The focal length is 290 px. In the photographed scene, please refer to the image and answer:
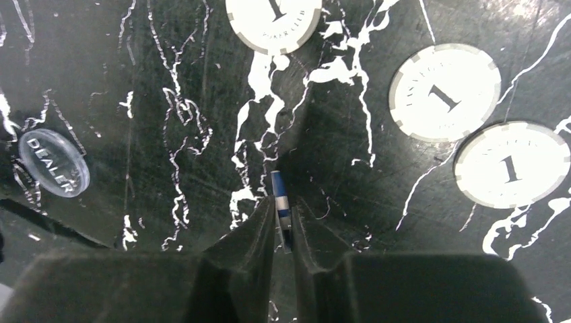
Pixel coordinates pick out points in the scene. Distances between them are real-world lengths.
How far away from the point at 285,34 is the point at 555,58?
0.323 ft

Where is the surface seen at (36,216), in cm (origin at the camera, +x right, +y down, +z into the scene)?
(-21.3, 4.4, 24.7)

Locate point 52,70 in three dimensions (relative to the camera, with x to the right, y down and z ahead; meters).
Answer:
(-0.134, -0.054, 0.165)

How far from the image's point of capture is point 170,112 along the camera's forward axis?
0.513ft

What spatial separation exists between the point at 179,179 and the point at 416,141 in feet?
0.44

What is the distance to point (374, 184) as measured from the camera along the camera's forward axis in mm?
143

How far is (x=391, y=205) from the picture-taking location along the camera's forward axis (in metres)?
0.15

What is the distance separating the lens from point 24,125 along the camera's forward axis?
192 millimetres

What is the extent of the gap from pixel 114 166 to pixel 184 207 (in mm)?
52

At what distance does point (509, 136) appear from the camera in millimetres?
115

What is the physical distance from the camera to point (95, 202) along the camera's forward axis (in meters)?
0.21

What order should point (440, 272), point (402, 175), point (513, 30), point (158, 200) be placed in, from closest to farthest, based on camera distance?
point (440, 272), point (513, 30), point (402, 175), point (158, 200)

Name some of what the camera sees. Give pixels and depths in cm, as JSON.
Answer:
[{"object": "blue chip", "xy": [277, 192], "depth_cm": 14.5}]

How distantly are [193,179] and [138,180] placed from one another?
1.66 inches

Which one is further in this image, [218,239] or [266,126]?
[218,239]

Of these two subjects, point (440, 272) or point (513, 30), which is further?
point (513, 30)

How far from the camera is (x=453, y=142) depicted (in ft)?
0.41

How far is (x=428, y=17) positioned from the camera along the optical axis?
0.11 m
